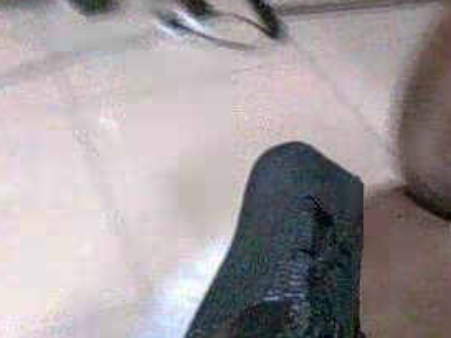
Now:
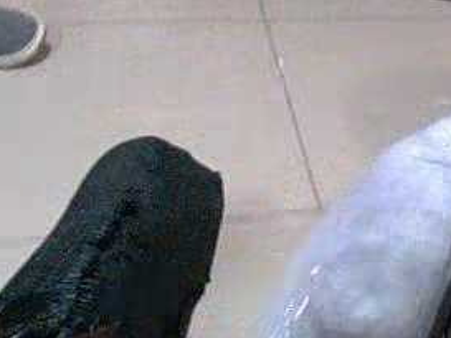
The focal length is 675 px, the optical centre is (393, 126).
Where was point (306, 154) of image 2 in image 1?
[129, 244]
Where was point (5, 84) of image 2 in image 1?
out of view
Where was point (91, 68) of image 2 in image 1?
out of view
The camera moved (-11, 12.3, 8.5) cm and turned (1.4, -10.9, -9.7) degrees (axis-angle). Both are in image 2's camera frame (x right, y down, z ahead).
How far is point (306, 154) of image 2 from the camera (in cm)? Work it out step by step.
Same point in image 1: (129, 244)
Lens distortion: small
Corrected for the turn = (129, 244) rotated by (-1.4, 10.9, 9.7) degrees = (251, 221)
Shift in y = 221 - 154 = 67 px
Pixels from centre = 221 - 126 = 95 px
Depth = (focal length · move down - pixels from centre · move ahead) / shift = (675 · 12.3 - 95 · 8.5) / 67 = (8302.5 - 807.5) / 67 = 7495 / 67 = 111.9 cm
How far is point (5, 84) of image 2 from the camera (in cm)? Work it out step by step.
Same point in image 1: out of view, so can't triangulate
Depth by eye ≈ 113.1 cm
